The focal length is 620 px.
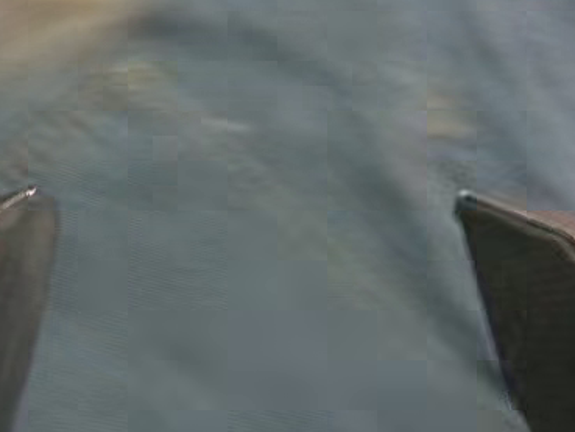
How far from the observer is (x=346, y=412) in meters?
0.196

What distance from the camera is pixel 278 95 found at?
245mm

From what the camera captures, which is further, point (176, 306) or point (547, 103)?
point (547, 103)

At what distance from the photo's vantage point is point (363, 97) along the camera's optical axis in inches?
10.25

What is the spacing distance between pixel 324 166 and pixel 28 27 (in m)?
0.122

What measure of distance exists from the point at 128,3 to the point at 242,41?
4.9cm

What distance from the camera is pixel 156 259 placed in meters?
0.193

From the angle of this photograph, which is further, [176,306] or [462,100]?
[462,100]

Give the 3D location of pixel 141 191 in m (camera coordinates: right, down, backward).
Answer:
(-0.049, -0.008, -0.203)

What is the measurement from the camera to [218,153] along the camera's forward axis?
221 mm

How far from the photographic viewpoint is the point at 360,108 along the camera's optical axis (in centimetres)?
25.7

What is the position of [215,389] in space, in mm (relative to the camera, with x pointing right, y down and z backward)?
(-22, 51, -183)

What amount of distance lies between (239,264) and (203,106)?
0.065 metres

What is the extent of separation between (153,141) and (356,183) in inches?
3.05

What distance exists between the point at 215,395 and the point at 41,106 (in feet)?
0.371

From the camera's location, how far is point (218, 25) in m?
0.250

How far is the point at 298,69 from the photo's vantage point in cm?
25.5

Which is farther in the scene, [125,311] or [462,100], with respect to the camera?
[462,100]

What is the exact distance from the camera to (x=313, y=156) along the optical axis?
23.5cm

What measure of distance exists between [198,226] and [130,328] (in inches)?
1.62

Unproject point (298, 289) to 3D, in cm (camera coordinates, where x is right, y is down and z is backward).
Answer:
(0.3, 2.4, -20.7)
